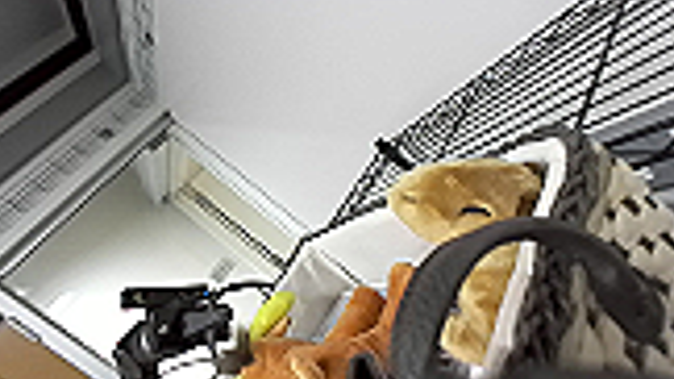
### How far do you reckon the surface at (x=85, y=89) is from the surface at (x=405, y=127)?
Around 49.2 inches, point to point.

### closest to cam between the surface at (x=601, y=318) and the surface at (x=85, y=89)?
Looks like the surface at (x=601, y=318).

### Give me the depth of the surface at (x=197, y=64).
42.3 inches.

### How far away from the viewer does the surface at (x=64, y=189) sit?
Close to 49.0 inches.

